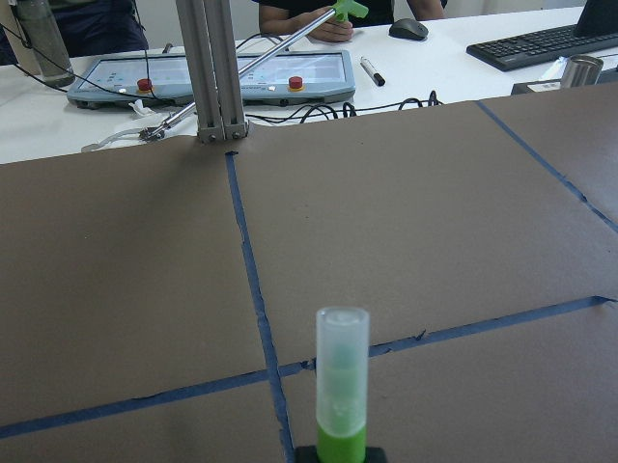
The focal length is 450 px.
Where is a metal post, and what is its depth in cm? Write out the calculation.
Pixel: (209, 68)
Edge pixels: (189, 72), (237, 65)
Size in the image = √((237 - 189)² + (72 - 65)²) = 49 px
Actual size ≈ 6.0 cm
Depth = focal length × actual size / size in the image = 450 × 6.0 / 49 = 55.1 cm
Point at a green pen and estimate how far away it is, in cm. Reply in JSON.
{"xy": [343, 387], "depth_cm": 15.6}
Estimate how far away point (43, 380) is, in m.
0.366
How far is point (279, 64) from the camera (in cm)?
102.9
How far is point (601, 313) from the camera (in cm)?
40.5
